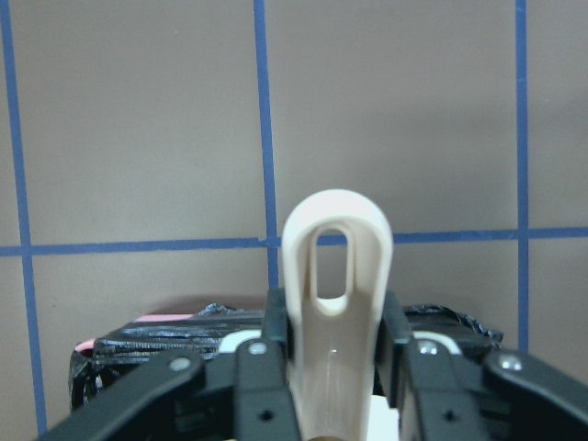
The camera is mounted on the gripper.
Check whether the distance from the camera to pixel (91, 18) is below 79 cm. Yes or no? yes
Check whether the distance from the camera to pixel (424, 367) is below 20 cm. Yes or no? yes
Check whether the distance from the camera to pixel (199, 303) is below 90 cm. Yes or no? yes
